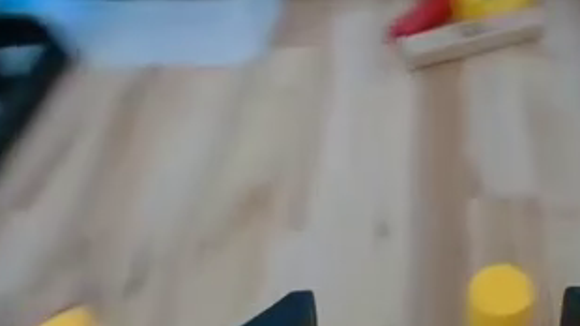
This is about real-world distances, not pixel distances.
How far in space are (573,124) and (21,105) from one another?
0.446 metres

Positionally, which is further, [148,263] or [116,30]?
[116,30]

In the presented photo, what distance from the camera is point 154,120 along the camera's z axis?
1.698ft

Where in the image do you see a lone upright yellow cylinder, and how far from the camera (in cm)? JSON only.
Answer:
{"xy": [498, 315], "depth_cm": 26.1}

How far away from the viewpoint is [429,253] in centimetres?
36.5

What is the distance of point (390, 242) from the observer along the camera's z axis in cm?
37.9

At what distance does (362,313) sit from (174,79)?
29.7cm

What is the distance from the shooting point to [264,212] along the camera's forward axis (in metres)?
0.418

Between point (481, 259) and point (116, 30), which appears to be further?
point (116, 30)

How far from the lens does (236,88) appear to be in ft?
1.733

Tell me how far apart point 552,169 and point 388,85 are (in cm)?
15.6

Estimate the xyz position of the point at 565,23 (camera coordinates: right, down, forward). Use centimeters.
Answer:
(24.2, -12.3, 51.3)

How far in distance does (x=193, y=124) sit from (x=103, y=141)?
0.071 m

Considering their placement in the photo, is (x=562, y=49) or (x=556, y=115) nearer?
(x=556, y=115)

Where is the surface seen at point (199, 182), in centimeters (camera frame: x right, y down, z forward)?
(-6.3, 1.5, 45.3)

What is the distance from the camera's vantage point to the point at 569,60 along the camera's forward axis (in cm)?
47.6

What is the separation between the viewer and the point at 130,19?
0.545m

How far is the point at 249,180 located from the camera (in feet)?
1.457
